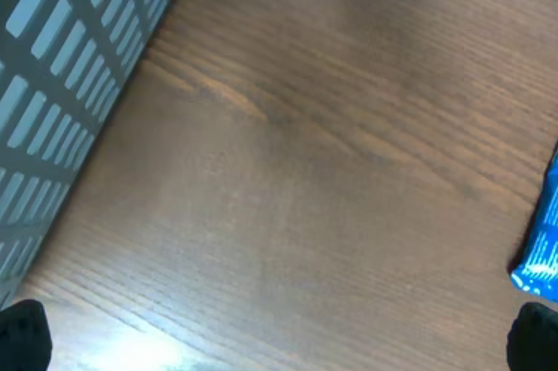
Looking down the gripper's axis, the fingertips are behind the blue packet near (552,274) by 217 mm.
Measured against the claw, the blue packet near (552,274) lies right.
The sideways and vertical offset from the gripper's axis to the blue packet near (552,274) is 209 mm to the right and 167 mm down.
